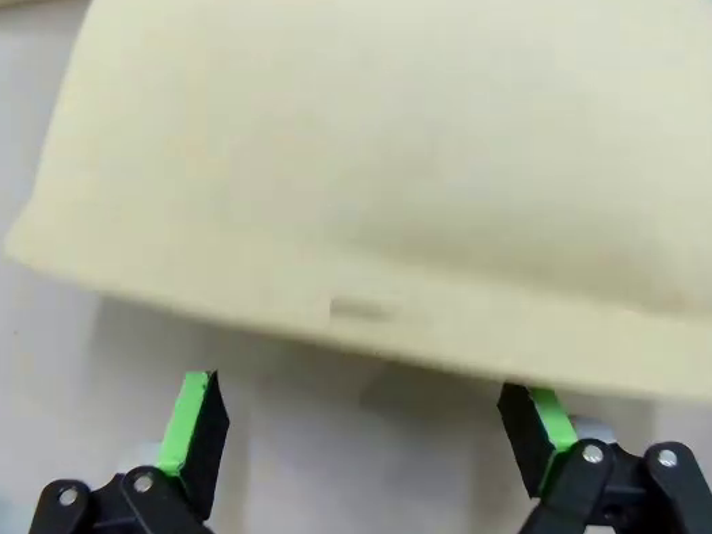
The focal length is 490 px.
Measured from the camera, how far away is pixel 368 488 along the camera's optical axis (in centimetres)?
18.4

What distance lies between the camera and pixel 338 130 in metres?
0.13

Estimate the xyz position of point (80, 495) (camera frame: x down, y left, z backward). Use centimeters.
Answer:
(4.7, 5.5, -8.1)

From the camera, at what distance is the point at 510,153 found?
0.416 feet

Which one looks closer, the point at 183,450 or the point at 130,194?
the point at 183,450

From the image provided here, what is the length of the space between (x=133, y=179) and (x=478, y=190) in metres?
0.10

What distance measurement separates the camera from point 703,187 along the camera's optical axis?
12.1 centimetres

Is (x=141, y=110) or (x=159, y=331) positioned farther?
(x=159, y=331)

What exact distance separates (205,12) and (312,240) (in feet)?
0.28

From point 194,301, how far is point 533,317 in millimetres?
84

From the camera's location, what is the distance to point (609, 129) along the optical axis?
0.424 feet

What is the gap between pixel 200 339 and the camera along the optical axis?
201mm

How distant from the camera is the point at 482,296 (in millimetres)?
120

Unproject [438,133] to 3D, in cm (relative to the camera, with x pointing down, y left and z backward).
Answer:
(-3.6, -2.3, -12.9)

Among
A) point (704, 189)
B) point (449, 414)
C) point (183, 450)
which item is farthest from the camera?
point (449, 414)

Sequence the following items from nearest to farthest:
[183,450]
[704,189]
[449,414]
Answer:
1. [183,450]
2. [704,189]
3. [449,414]

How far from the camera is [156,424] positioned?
0.19 meters

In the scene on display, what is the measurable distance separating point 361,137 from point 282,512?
0.480 feet

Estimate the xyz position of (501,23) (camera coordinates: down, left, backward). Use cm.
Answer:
(-7.6, -4.6, -13.7)

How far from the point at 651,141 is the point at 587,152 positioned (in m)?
0.03

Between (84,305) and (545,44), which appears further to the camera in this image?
(84,305)

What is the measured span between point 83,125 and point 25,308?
12.0cm

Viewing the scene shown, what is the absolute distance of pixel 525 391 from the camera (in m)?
0.12
